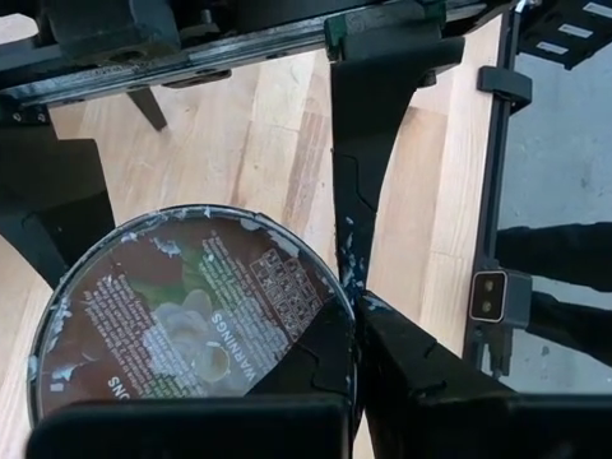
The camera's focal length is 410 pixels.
[request] Give me the range from the camera to the spot at pixel (97, 131). Tell me briefly.
[reply] The spot at pixel (97, 131) sits about 14.7 in away.
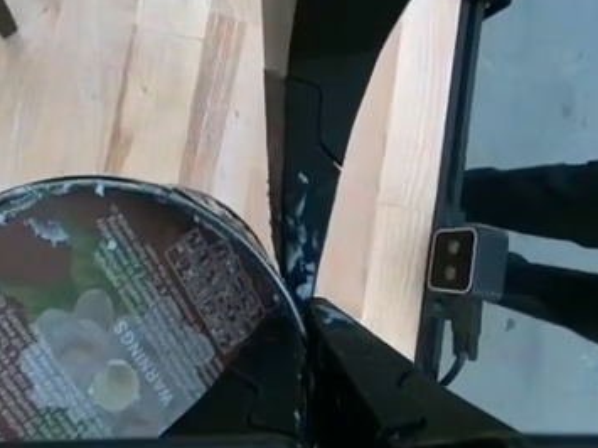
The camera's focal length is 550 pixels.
[request] Give me the range from the camera to the spot at pixel (534, 85). Tell me briefly.
[reply] The spot at pixel (534, 85) sits about 56.2 in away.
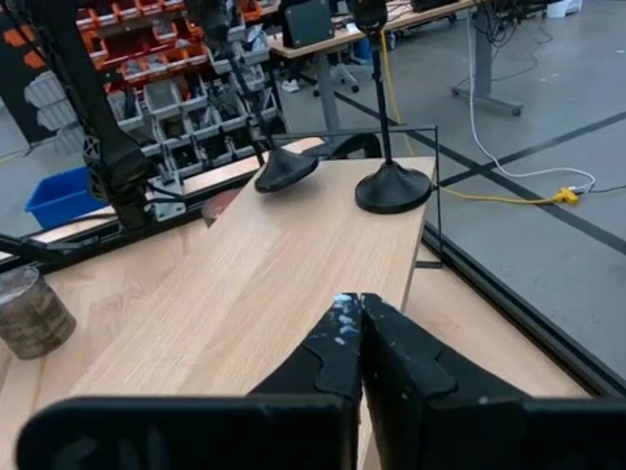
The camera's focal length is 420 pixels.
[request] Give me the range from the camera to the spot at pixel (134, 208). Tell me briefly.
[reply] The spot at pixel (134, 208) sits about 27.8 in away.
